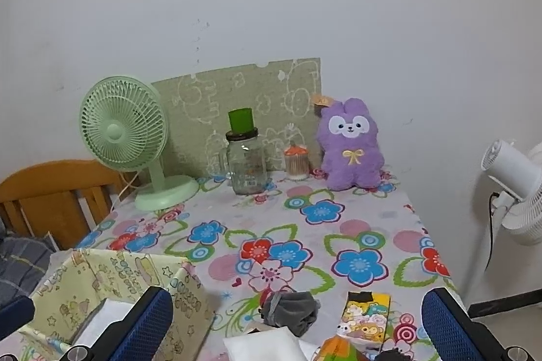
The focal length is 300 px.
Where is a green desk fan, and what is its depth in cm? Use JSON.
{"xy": [126, 134], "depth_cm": 52.6}
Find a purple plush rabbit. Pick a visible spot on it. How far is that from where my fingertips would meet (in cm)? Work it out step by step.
Where the fingertips would meet: at (299, 287), depth ≈ 12.9 cm
Purple plush rabbit: at (351, 146), depth ≈ 62.7 cm
Forward = object depth − fingertip depth = 62.7 − 12.9 = 49.8 cm
Right of the fingertips ≈ 11.5 cm
Down from the fingertips ≈ -16.0 cm
Distance = √(forward² + right² + down²) = √(49.8² + 11.5² + (-16.0)²) = 53.6 cm
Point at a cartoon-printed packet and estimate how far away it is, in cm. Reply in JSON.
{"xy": [368, 321], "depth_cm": 29.8}
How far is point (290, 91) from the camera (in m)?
0.70
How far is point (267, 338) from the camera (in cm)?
27.3
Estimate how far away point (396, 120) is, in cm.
71.8
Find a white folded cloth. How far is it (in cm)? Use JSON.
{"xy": [265, 358], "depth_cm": 25.0}
